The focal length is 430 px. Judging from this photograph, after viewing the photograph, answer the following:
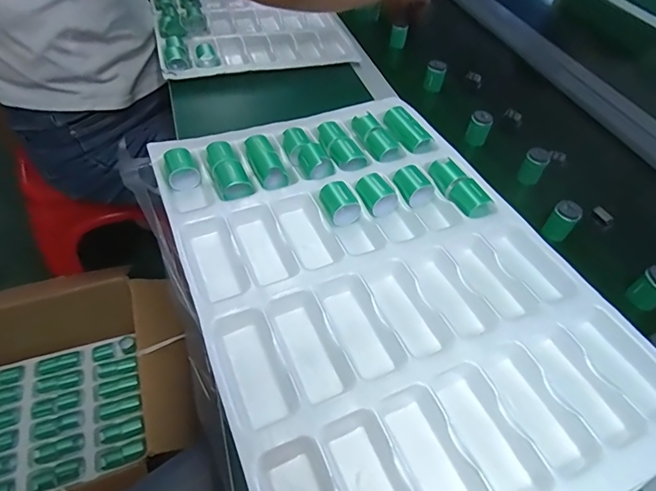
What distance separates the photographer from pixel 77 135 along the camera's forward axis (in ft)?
2.331

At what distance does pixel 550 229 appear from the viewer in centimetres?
51.0

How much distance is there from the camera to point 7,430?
80.0cm

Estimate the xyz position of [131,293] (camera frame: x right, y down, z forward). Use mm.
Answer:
(-377, 93, 831)

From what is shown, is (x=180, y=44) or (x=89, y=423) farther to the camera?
(x=89, y=423)

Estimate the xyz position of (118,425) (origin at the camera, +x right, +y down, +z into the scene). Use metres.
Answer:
(-0.398, 0.342, 0.822)

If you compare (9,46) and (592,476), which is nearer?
(592,476)

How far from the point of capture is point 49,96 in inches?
26.61

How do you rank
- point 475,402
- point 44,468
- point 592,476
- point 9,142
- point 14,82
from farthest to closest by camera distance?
1. point 9,142
2. point 44,468
3. point 14,82
4. point 475,402
5. point 592,476

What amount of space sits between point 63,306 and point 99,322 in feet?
0.263

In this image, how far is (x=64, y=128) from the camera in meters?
0.696

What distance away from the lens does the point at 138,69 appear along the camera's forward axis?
0.715 metres

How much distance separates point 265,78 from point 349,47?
0.157 meters

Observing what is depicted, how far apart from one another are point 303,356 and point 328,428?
73 millimetres

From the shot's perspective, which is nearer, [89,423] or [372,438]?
[372,438]

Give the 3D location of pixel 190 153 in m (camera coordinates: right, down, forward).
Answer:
(-0.146, -0.098, 0.458)

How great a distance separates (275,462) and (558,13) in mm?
1904

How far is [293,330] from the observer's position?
1.174ft

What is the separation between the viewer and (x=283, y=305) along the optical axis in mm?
359

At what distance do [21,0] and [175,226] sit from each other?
44.1cm

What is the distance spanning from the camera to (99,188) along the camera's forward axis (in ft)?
2.552

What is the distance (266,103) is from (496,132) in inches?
43.97

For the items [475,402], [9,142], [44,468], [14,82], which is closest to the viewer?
[475,402]
